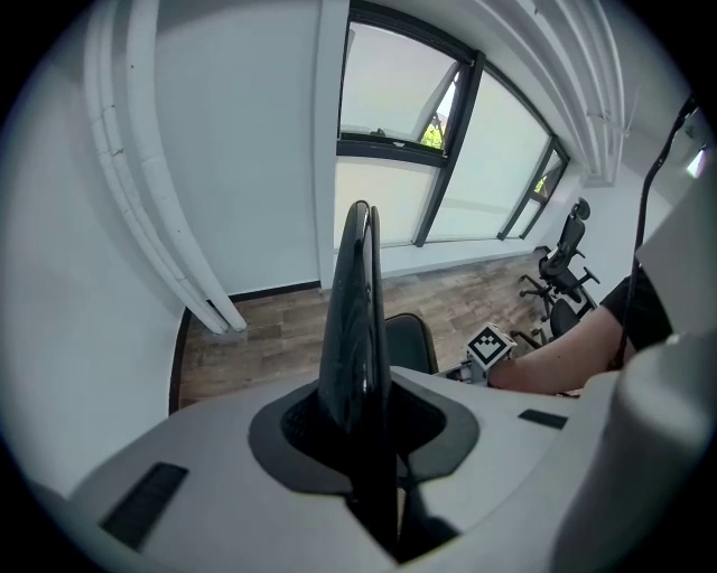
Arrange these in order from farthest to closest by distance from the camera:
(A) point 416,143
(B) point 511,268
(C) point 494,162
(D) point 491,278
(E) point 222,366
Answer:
(B) point 511,268
(D) point 491,278
(C) point 494,162
(A) point 416,143
(E) point 222,366

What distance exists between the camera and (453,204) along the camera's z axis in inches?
58.33

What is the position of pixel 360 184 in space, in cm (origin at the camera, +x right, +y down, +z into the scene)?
(0.6, -74.8, 109.9)

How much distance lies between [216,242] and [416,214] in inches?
60.78

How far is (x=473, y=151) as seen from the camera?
1.070 meters

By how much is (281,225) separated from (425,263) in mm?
1245

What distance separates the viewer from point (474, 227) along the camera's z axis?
1.868 meters

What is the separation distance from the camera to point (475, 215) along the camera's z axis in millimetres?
1706

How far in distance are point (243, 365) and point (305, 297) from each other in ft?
2.052

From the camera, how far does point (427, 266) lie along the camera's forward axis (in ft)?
5.030

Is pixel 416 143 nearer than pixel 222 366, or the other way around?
pixel 222 366

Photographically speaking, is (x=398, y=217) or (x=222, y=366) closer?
(x=222, y=366)

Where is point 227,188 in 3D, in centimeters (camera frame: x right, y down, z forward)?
(-58.9, -44.7, 57.8)

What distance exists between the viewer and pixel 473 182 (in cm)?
133.6

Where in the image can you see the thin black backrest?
(411, 344)

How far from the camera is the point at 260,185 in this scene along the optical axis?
63.1 cm

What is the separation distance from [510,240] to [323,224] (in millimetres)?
3264

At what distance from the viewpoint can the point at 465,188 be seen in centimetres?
137.1
